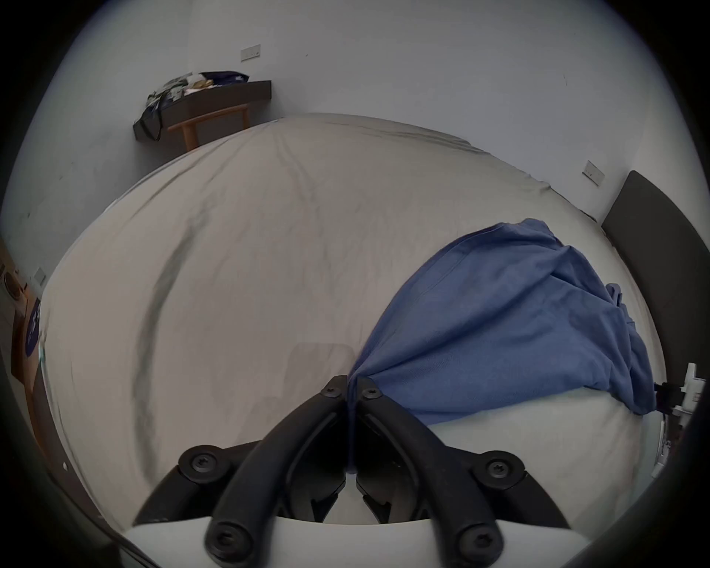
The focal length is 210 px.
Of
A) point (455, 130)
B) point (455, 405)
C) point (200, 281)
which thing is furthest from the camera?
point (455, 130)

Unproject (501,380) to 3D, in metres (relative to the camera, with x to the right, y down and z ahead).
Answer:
(0.126, 0.082, 0.141)

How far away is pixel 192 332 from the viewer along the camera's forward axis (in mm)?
142

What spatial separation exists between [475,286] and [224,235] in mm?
292

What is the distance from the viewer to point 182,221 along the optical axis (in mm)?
231

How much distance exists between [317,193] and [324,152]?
0.713 ft

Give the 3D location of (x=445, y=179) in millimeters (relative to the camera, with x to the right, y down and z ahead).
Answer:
(198, -234, 399)

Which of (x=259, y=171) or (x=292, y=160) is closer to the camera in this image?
(x=259, y=171)

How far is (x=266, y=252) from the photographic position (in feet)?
0.68

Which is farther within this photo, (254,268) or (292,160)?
(292,160)

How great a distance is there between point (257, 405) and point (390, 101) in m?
1.28

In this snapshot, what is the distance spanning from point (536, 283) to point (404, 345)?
0.21 meters

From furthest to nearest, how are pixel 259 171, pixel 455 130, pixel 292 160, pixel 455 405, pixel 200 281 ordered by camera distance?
pixel 455 130 → pixel 292 160 → pixel 259 171 → pixel 200 281 → pixel 455 405

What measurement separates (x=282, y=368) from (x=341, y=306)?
0.07 metres

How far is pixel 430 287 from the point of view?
195 mm

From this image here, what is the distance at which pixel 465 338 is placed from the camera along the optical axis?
0.17 meters

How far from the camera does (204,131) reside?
75.1 cm

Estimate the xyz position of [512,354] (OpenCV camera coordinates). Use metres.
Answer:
(0.148, 0.065, 0.156)

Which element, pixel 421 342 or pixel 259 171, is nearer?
pixel 421 342

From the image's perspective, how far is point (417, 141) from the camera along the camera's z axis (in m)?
0.63

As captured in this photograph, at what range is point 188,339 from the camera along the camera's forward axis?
0.453ft

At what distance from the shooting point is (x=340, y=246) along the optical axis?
22.3 cm

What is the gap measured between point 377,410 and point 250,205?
0.960 feet
